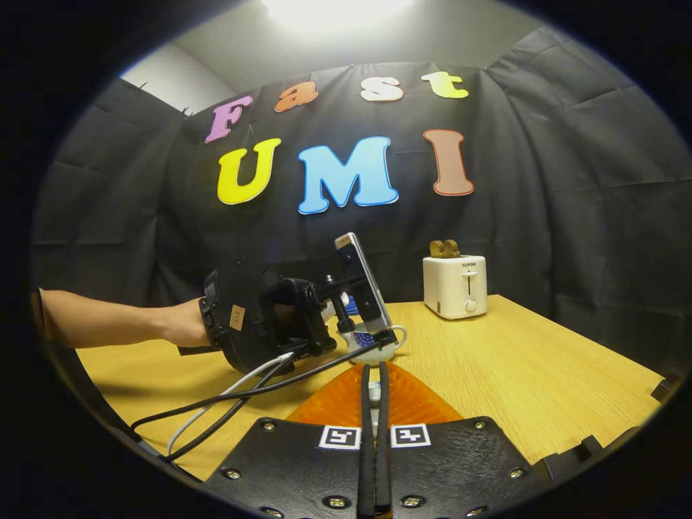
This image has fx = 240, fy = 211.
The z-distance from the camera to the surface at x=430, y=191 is 0.718m.
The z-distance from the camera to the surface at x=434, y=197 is 0.718m.
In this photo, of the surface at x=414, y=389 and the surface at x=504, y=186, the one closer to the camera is the surface at x=414, y=389.
